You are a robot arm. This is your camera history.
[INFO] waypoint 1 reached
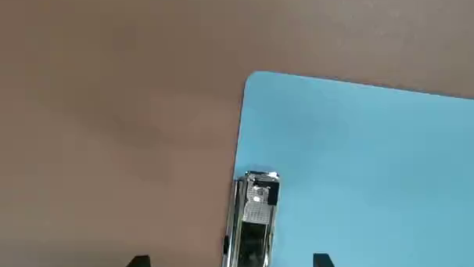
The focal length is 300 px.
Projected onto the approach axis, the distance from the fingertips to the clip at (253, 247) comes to 0.035 meters.
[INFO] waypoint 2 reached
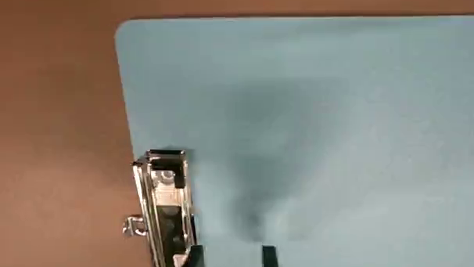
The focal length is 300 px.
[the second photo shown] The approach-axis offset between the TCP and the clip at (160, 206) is 0.007 meters.
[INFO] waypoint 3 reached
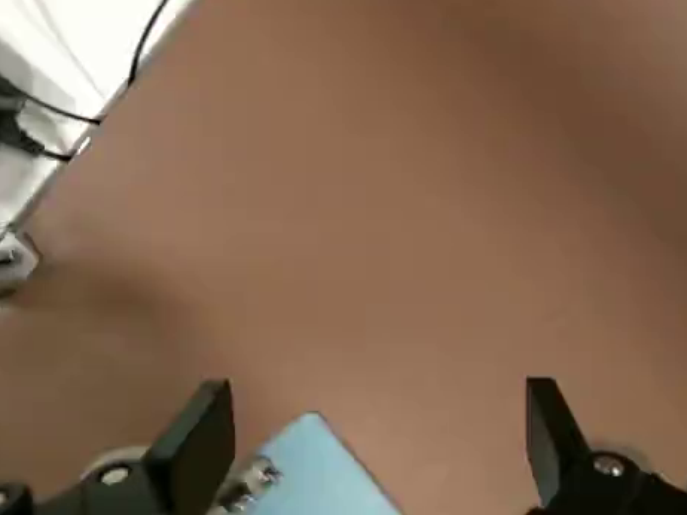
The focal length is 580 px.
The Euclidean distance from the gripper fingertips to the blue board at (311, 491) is 0.397 meters.
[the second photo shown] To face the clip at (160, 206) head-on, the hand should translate 0.039 meters left and 0.026 meters up.
